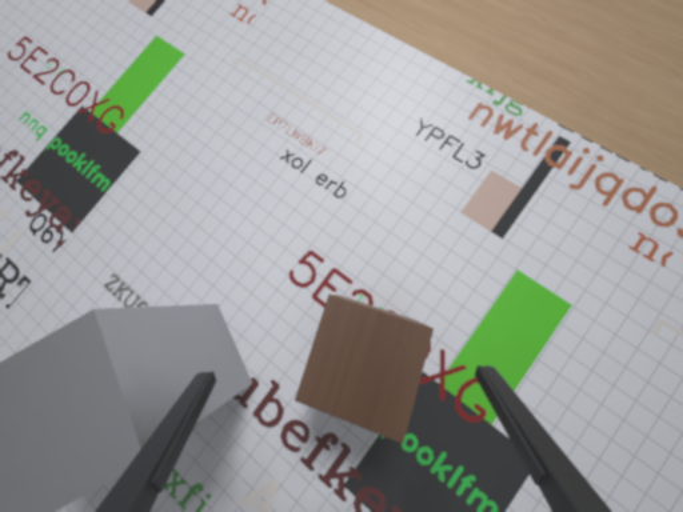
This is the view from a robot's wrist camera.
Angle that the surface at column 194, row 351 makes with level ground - 90°
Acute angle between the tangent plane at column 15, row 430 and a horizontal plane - 0°
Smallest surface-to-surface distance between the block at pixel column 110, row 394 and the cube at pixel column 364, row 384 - 0.044 m
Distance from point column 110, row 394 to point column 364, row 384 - 0.099 m
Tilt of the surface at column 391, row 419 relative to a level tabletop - 0°
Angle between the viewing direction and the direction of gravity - 11°
